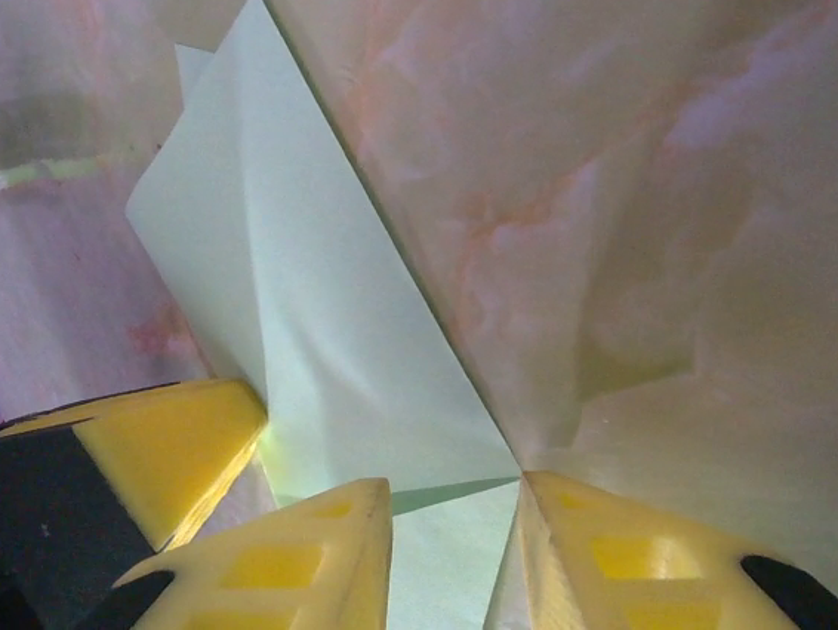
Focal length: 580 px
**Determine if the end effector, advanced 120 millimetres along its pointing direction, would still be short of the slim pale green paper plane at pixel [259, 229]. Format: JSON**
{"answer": false}

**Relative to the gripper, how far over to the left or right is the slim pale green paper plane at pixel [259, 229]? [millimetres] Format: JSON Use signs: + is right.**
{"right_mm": -43}

